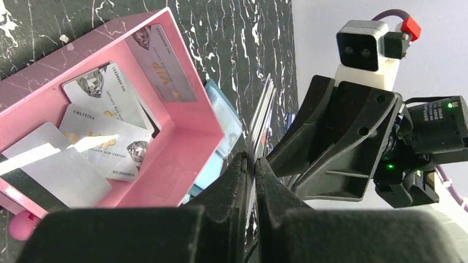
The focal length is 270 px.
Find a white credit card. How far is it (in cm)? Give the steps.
Location: (114, 152)
Opposite edges: (59, 129), (142, 159)
Span in pixels = sqrt((142 - 59)^2 + (159 - 129)^2) = 88 px
Real span: about 8.3 cm
Distance = focal length * real span / span in pixels = 270 * 8.3 / 88 = 25.5 cm
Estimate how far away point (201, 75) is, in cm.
37.8
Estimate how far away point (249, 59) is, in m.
0.503
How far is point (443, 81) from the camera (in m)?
0.647
